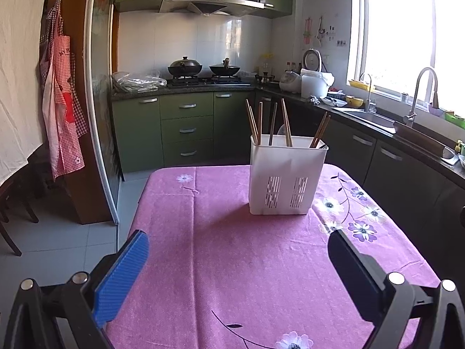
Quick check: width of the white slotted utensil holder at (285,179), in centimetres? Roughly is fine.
Just about 14 centimetres.

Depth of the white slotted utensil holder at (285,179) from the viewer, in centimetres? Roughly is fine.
That's 41 centimetres.

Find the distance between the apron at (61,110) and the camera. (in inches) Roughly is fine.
The depth is 33 inches.

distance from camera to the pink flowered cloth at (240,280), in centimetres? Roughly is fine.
That's 31 centimetres.

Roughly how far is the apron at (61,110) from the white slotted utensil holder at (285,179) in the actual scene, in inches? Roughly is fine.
roughly 45 inches

